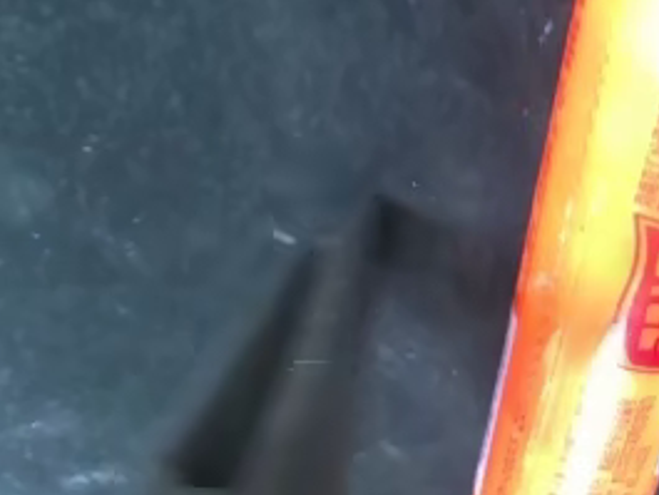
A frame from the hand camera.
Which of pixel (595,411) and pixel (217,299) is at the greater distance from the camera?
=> Pixel (217,299)
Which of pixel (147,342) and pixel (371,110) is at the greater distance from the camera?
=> Pixel (147,342)
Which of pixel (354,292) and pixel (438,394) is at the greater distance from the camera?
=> Pixel (438,394)
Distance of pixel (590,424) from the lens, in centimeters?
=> 11.7 cm
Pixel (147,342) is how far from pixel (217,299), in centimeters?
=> 1.7 cm
